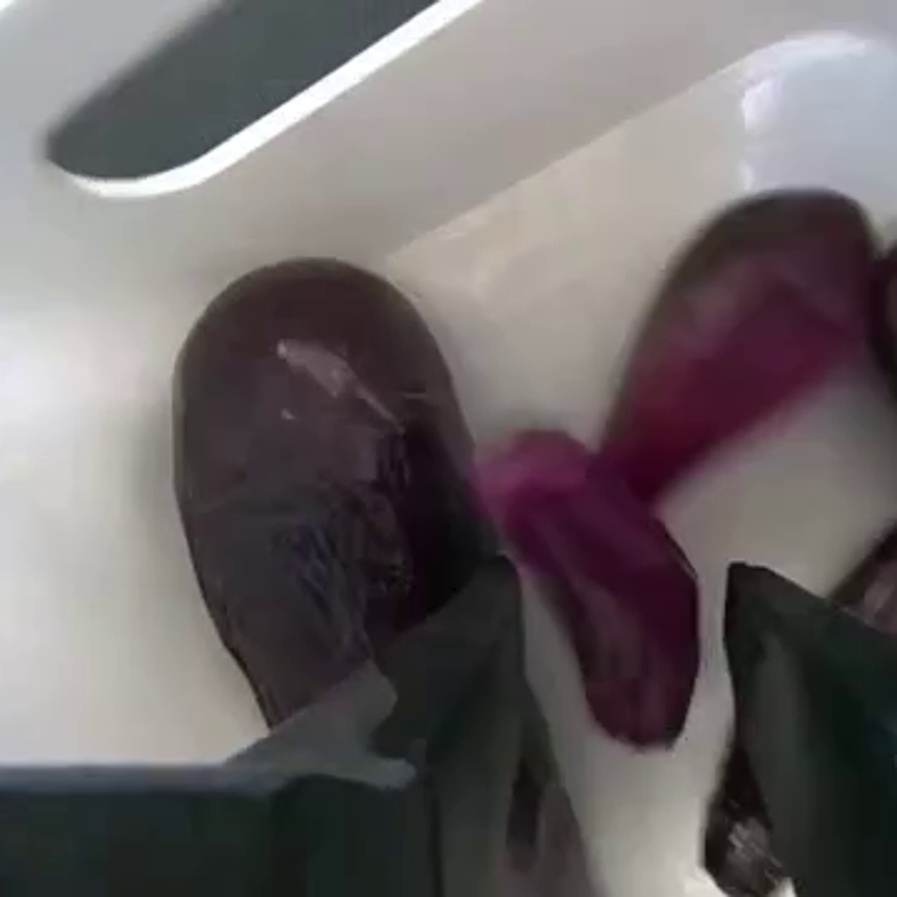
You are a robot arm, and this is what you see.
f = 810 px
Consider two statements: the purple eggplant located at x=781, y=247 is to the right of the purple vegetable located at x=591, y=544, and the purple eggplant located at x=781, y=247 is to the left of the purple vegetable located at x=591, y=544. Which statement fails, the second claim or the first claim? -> The second claim
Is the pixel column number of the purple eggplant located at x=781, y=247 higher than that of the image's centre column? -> Yes
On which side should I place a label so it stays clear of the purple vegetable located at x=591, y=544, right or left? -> Left
